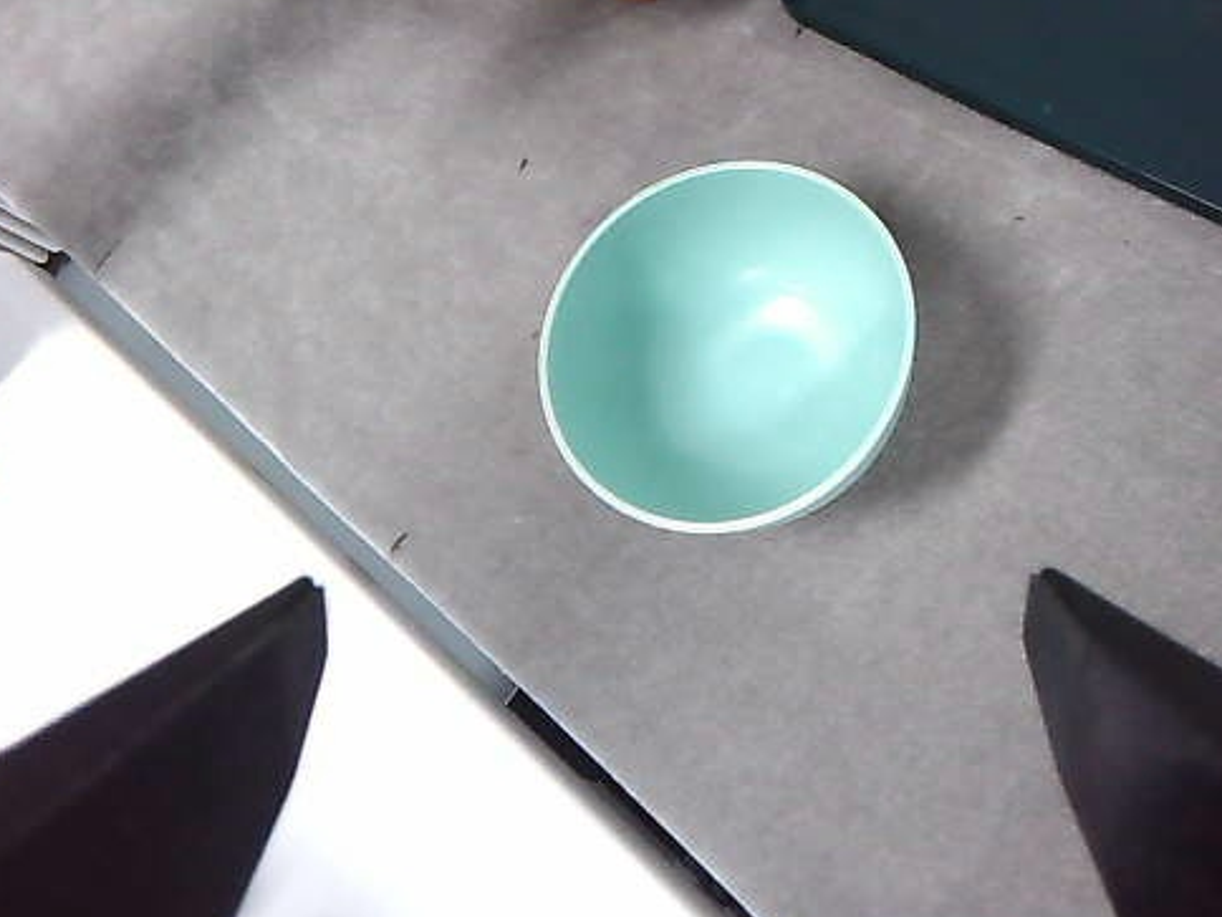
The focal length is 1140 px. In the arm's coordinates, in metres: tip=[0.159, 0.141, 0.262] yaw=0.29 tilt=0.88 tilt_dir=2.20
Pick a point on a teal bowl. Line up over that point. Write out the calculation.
Teal bowl: at (725, 342)
Where the gripper would land: (987, 785)
Gap right in the image ≈ -0.073 m
Gap up in the image ≈ 0.145 m
Image right, in the arm's axes = (cos(yaw), sin(yaw)) = (cos(0.29), sin(0.29)) = (0.958, 0.286)
Image up, in the arm's axes = (-sin(yaw), cos(yaw)) = (-0.286, 0.958)
Move = gap right · image right + gap up · image up = -0.073 · (0.958, 0.286) + 0.145 · (-0.286, 0.958) = (-0.111, 0.118) m
Goal = tip + move = (0.159, 0.141) + (-0.111, 0.118) = (0.048, 0.259) m
Length of the move = √((-0.111)² + 0.118²) = 0.162 m
Lined up before moving (within 0.02 m)? 0.162 ≥ 0.02, so no
